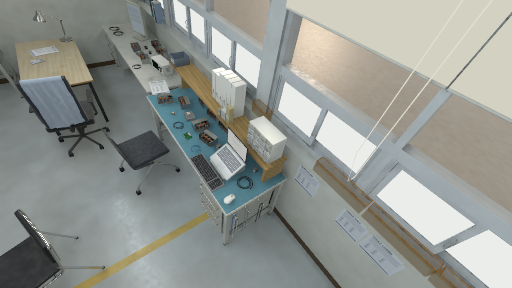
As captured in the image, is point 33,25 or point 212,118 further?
point 33,25

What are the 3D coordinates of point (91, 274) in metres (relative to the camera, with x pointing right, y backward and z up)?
(-1.525, -2.075, -1.210)

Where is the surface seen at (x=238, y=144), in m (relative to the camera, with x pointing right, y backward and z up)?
(-0.157, -2.013, -0.004)

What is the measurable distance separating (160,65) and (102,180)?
1631mm

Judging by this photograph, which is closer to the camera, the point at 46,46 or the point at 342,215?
the point at 342,215

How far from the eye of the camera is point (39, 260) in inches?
67.32

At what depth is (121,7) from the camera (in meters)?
3.99

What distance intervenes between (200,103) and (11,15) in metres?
3.23

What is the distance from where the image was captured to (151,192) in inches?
106.64

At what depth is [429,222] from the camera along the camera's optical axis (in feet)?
4.62

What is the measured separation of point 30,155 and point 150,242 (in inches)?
80.30

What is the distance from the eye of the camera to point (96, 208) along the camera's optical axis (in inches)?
98.19

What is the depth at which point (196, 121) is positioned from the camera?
2.45m

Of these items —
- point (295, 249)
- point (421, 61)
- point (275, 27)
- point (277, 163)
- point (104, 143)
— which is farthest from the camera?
point (104, 143)

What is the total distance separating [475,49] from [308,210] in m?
1.66

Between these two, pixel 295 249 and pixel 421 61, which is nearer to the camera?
pixel 421 61

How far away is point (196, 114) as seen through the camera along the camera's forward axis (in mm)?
2644

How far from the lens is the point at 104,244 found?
225.9 centimetres

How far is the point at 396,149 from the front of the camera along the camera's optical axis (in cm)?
137.5

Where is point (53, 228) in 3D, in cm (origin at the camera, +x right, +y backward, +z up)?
(-208.1, -229.9, -86.8)

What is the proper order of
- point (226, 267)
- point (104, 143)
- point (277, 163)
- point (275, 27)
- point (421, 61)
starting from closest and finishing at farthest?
point (421, 61) < point (275, 27) < point (277, 163) < point (226, 267) < point (104, 143)

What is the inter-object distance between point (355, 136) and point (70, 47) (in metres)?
4.13

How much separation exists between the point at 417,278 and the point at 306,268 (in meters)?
1.12
